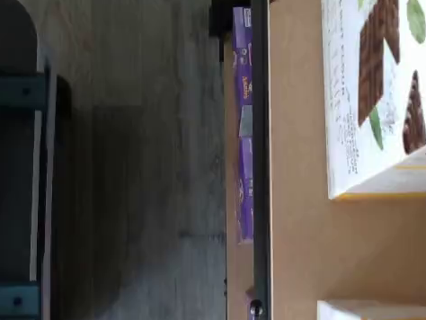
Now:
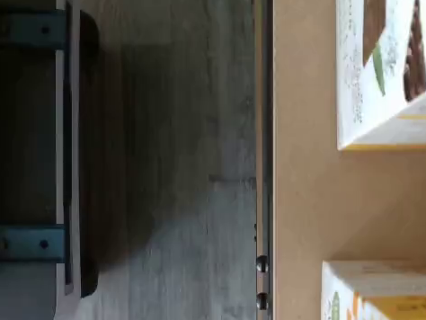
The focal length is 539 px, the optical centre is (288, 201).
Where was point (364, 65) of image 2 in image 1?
[360, 125]
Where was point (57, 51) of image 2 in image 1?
[36, 111]
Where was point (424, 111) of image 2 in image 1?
[418, 162]
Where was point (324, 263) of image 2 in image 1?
[320, 303]
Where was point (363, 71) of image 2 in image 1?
[359, 130]
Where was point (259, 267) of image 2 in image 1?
[252, 311]
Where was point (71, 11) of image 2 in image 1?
[49, 73]
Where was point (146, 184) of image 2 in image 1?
[114, 241]
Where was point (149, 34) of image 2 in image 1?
[121, 96]
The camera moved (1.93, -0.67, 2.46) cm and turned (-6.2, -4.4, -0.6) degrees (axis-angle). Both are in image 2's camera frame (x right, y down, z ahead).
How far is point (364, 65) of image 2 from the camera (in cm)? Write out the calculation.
Same point in image 1: (360, 125)
Lens distortion: small
Corrected for the turn = (360, 125) rotated by (6.2, 4.4, 0.6) degrees = (406, 64)
Disparity in x = 406 − 364 = 42 px
Pixels from centre = 406 − 288 = 118 px
Depth = (focal length × move right − pixels from centre × move ahead) / disparity = (539 × 1.93 − 118 × 2.46) / 42 = (1040.27 − 290.28) / 42 = 749.99 / 42 = 17.9 cm
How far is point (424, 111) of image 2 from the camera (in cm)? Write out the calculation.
Same point in image 1: (418, 162)
Lens distortion: small
Corrected for the turn = (418, 162) rotated by (6.2, 4.4, 0.6) degrees = (466, 103)
Disparity in x = 466 − 424 = 42 px
Pixels from centre = 466 − 288 = 178 px
Depth = (focal length × move right − pixels from centre × move ahead) / disparity = (539 × 1.93 − 178 × 2.46) / 42 = (1040.27 − 437.88) / 42 = 602.39 / 42 = 14.3 cm
